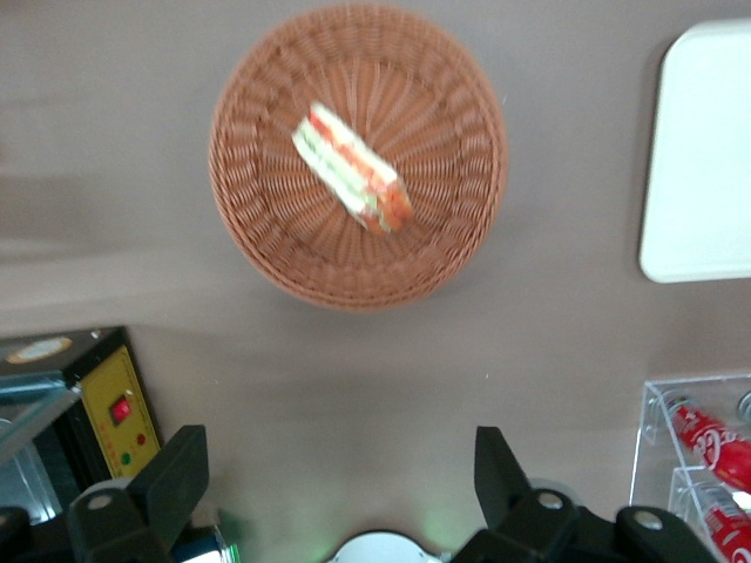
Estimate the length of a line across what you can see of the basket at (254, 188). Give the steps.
Real size ≈ 28.9 cm
Opposite edges: (213, 194), (501, 117)
Apparent size = √((501 - 213)² + (194 - 117)²) = 298 px
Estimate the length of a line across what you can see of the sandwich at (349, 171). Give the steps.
Real size ≈ 4.9 cm
Opposite edges: (331, 190), (371, 150)
Apparent size = √((371 - 331)² + (190 - 150)²) = 57 px
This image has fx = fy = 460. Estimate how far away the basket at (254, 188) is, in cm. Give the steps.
Distance from the camera = focal length × real size / apparent size = 460 × 28.9 / 298 = 44.6 cm
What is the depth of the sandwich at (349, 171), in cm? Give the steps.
Distance from the camera = focal length × real size / apparent size = 460 × 4.9 / 57 = 39.5 cm
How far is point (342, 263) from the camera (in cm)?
51.5
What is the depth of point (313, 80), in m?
0.460
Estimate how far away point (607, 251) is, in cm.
52.7
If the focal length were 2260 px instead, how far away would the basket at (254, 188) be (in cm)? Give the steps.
Distance from the camera = focal length × real size / apparent size = 2260 × 28.9 / 298 = 219.2 cm
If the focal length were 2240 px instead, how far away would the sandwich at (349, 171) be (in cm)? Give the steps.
Distance from the camera = focal length × real size / apparent size = 2240 × 4.9 / 57 = 192.6 cm
